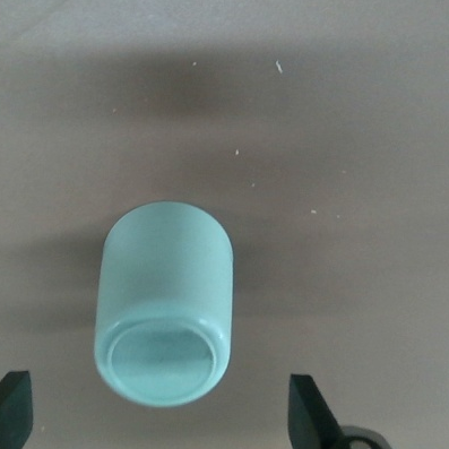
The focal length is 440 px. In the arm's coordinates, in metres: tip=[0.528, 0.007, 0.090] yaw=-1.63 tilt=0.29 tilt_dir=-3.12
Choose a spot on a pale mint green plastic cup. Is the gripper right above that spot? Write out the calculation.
Pale mint green plastic cup: pixel (166, 268)
Spot straight below the gripper: (166, 357)
Offset right in the picture ≈ 0.000 m
Offset up in the picture ≈ 0.026 m
Picture right, in the arm's axes = (cos(yaw), sin(yaw)) = (cos(-1.63), sin(-1.63)) = (-0.059, -0.998)
Picture up, in the arm's axes = (-sin(yaw), cos(yaw)) = (0.998, -0.059)
Move = offset right · picture right + offset up · picture up = 0.000 · (-0.059, -0.998) + 0.026 · (0.998, -0.059) = (0.026, -0.002) m
Goal = tip + move = (0.528, 0.007) + (0.026, -0.002) = (0.554, 0.005) m
Distance to move = √(0.026² + (-0.002)²) = 0.026 m
Lined up (within 0.02 m)? 0.026 ≥ 0.02, so no
